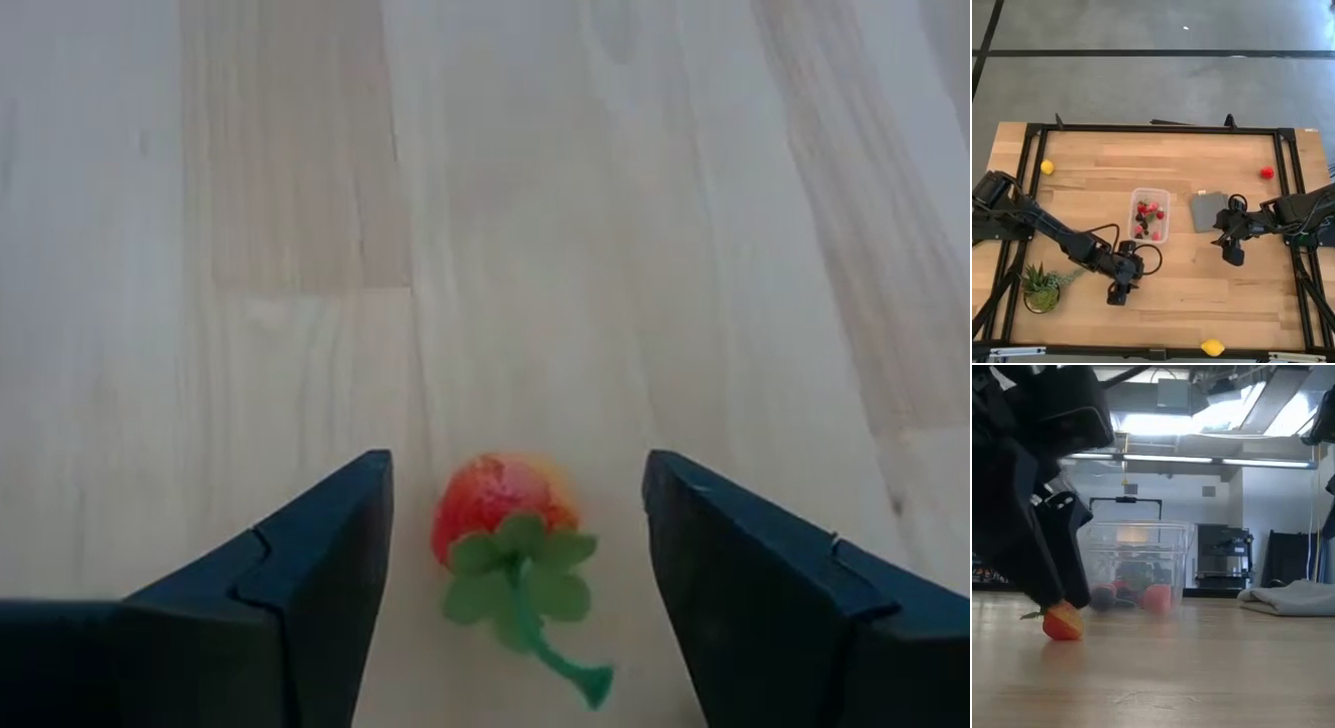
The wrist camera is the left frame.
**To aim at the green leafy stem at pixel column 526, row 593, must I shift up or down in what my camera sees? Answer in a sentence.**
Move the hand down.

